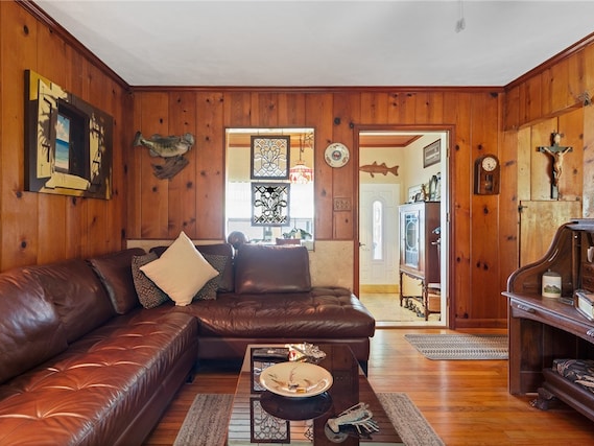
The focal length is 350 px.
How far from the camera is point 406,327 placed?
3.75 metres

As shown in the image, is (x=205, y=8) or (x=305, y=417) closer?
(x=305, y=417)

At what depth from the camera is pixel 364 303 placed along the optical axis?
209 inches

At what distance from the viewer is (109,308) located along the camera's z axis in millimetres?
2375

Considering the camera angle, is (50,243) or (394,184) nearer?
(50,243)

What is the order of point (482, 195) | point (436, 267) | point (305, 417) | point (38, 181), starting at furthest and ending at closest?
point (436, 267) > point (482, 195) > point (38, 181) > point (305, 417)

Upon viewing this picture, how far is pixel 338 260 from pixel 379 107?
168 cm

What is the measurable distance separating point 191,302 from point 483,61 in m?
3.22

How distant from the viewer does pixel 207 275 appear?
2.85 meters

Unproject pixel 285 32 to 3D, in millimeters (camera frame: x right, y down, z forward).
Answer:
(-87, -1385, 2532)

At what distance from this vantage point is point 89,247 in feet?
9.48

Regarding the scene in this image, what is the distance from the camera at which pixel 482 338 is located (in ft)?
11.2

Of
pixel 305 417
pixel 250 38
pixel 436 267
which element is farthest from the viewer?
pixel 436 267

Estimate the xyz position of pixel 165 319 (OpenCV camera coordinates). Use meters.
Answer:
(-0.89, 0.65, 2.31)

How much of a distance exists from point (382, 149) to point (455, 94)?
2548mm

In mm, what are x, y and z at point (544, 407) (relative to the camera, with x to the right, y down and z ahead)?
(1530, 1146, 2215)

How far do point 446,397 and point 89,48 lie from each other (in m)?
3.72

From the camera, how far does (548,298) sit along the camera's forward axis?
7.46ft

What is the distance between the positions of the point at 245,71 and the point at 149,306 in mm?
2232

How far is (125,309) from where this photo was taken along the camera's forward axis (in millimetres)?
2485

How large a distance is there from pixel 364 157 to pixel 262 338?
4.49 m

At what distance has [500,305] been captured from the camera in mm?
3752

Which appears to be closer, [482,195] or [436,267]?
[482,195]
